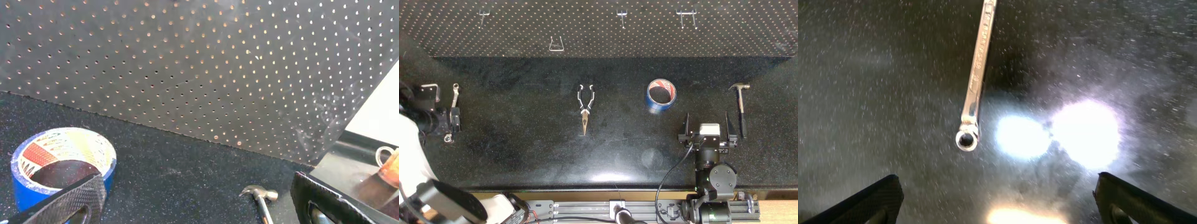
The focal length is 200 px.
**Question:** Give me the side offset to the blue tape roll near (x=62, y=163), measured from the fingertips.
A. left: 6.6 inches
B. right: 6.6 inches
**Answer:** A

**Question:** Report the horizontal and vertical correction that brings the gripper in line with the hammer near (x=259, y=194).
A. right: 3.5 inches / up: 7.1 inches
B. right: 3.5 inches / down: 7.1 inches
C. left: 3.5 inches / down: 7.1 inches
D. left: 3.5 inches / up: 7.1 inches
**Answer:** B

**Question:** From this vantage point, how far off is the pegboard near (x=186, y=74)?
A. 8.3 inches
B. 13.0 inches
**Answer:** B

**Question:** In the approach direction, what's the distance between the fingertips and the hammer near (x=259, y=194)?
A. 10.8 inches
B. 20.8 inches
C. 2.9 inches
D. 5.6 inches
**Answer:** D

